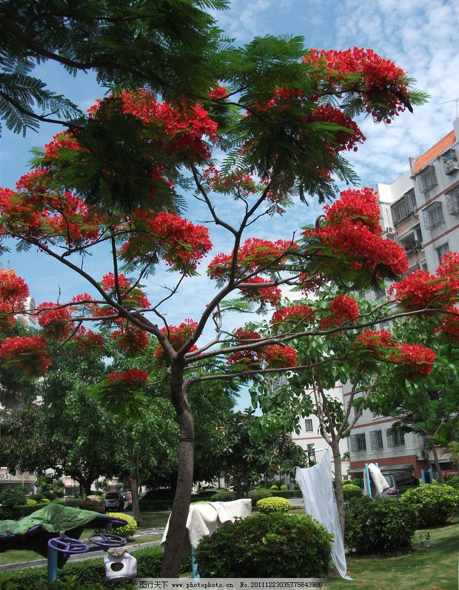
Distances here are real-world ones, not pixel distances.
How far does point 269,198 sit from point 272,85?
2.46 m

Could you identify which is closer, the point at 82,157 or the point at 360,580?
the point at 82,157

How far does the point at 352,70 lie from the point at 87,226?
374cm

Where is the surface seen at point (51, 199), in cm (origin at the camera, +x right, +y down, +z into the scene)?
(-221, -118, 685)

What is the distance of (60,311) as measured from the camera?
877 centimetres

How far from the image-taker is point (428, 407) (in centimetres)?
2036

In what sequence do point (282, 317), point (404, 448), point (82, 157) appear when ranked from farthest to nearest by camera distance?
point (404, 448) → point (282, 317) → point (82, 157)

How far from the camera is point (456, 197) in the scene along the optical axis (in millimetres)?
30203

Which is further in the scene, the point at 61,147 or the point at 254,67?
the point at 61,147

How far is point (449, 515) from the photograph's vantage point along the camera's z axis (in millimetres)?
16156

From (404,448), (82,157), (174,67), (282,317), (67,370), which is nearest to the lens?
(174,67)

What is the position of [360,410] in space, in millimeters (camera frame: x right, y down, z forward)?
(3150, 2797, 13344)

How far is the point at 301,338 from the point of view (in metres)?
11.2

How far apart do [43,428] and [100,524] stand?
15.6 meters

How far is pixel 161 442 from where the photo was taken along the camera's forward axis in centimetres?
2161

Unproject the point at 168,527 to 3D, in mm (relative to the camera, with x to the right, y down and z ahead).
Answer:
(-753, 2858, 6801)

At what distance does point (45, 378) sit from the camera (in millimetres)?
22656

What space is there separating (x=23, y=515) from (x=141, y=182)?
1143 inches

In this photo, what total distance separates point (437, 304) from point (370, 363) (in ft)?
4.32

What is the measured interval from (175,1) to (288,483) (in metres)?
52.4

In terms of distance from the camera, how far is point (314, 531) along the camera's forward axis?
7.95m

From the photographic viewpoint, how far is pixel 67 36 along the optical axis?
3.84 meters

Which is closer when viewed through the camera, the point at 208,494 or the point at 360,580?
the point at 360,580
